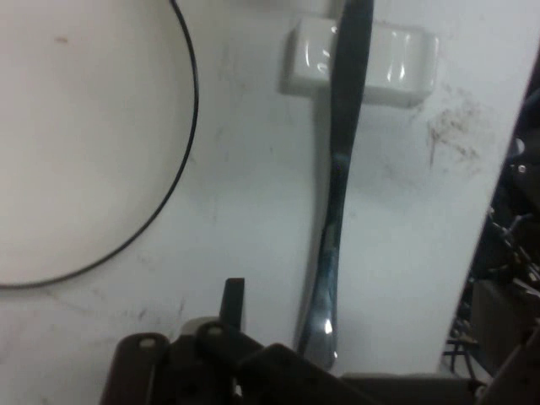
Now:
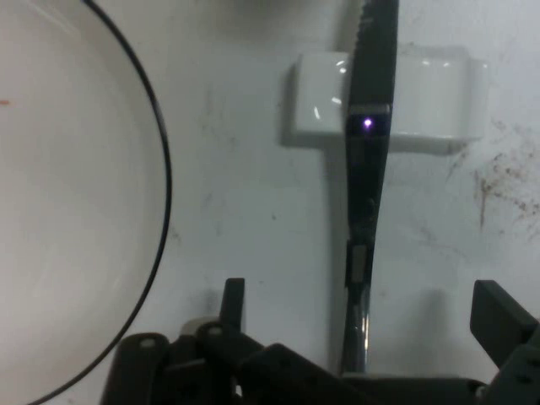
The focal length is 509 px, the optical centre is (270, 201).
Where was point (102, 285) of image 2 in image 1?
[128, 196]
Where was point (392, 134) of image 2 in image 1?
[367, 85]
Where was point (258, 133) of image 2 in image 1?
[262, 82]
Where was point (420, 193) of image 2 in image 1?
[386, 137]
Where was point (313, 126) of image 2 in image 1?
[307, 75]
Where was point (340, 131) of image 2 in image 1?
[327, 80]
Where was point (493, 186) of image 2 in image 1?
[440, 135]
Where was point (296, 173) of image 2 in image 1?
[290, 116]
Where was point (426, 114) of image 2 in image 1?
[393, 71]
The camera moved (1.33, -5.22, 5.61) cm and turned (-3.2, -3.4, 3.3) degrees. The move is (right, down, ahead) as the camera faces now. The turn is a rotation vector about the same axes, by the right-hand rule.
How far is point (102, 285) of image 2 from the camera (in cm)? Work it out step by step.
Same point in image 1: (128, 196)
Lens distortion: small
Corrected for the turn = (128, 196) rotated by (3.2, 3.4, -3.3) degrees = (159, 175)
Disparity in y = 175 − 285 = -110 px
Pixels from centre = 175 − 201 = -26 px
Depth = (focal length × move down − pixels from centre × move ahead) / disparity = (509 × (-5.22) − (-26) × 5.61) / (-110) = (-2656.98 − (-145.86)) / (-110) = -2511.12 / (-110) = 22.8 cm
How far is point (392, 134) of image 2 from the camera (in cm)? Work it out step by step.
Same point in image 1: (367, 85)
Lens distortion: small
Corrected for the turn = (367, 85) rotated by (3.2, 3.4, -3.3) degrees = (392, 46)
Disparity in y = 46 − 134 = -88 px
Pixels from centre = 46 − 201 = -155 px
Depth = (focal length × move down − pixels from centre × move ahead) / disparity = (509 × (-5.22) − (-155) × 5.61) / (-88) = (-2656.98 − (-869.55)) / (-88) = -1787.43 / (-88) = 20.3 cm
